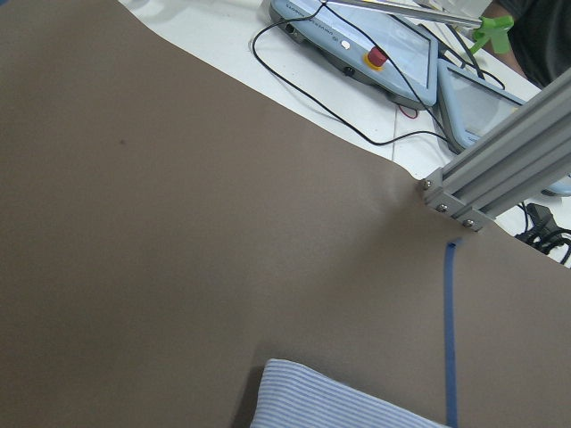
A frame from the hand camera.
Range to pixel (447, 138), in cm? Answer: I'd say 65.2 centimetres.
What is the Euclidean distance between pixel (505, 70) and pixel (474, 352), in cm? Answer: They're about 86.1 centimetres apart.
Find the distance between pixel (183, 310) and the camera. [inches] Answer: Approximately 9.3 inches.
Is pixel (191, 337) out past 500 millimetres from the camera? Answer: no
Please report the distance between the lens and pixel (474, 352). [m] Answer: That's 0.323 metres.
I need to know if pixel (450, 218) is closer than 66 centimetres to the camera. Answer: yes
